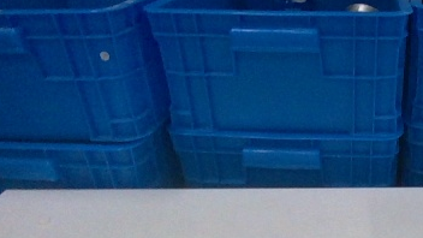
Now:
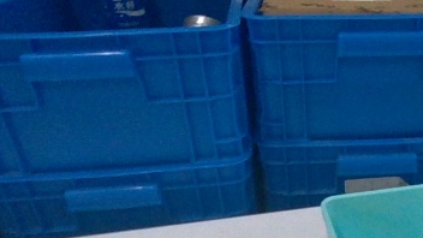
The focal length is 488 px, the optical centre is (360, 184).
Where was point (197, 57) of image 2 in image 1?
[373, 39]
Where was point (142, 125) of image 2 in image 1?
[315, 97]
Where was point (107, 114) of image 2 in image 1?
[288, 85]
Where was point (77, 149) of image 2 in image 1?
[257, 113]
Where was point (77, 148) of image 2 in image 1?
[258, 112]
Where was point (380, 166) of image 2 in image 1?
out of view
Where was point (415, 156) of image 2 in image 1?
out of view
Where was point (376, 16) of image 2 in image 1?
out of view
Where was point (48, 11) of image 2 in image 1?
out of view
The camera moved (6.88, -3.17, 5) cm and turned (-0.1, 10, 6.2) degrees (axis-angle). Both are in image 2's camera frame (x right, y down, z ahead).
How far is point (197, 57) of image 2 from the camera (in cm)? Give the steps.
Same point in image 1: (373, 39)
Lens distortion: small
Corrected for the turn = (373, 39) rotated by (0.1, -10, -6.2) degrees = (271, 40)
Shift in x = 271 - 197 = 74 px
Pixels from centre = 271 - 360 = -89 px
Depth = (focal length · move right - pixels from centre · move ahead) / shift = (488 · 6.88 - (-89) · 5) / 74 = (3357.44 - (-445)) / 74 = 3802.44 / 74 = 51.4 cm
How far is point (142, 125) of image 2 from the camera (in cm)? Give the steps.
Same point in image 1: (315, 97)
Lens distortion: small
Corrected for the turn = (315, 97) rotated by (0.1, -10, -6.2) degrees = (217, 103)
Shift in x = 217 - 142 = 75 px
Pixels from centre = 217 - 360 = -143 px
Depth = (focal length · move right - pixels from centre · move ahead) / shift = (488 · 6.88 - (-143) · 5) / 75 = (3357.44 - (-715)) / 75 = 4072.44 / 75 = 54.3 cm
